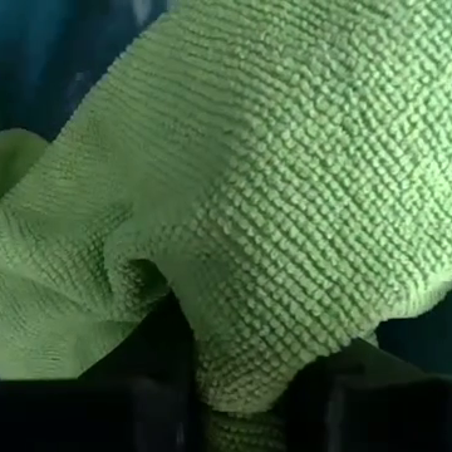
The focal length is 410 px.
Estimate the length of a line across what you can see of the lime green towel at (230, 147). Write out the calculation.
Real size ≈ 7.3 cm
Edge pixels: (153, 24), (351, 339)
Size in the image = √((351 − 153)² + (339 − 24)²) = 372 px
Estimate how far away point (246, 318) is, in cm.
7.4
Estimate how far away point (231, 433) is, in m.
0.079
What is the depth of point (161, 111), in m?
0.083
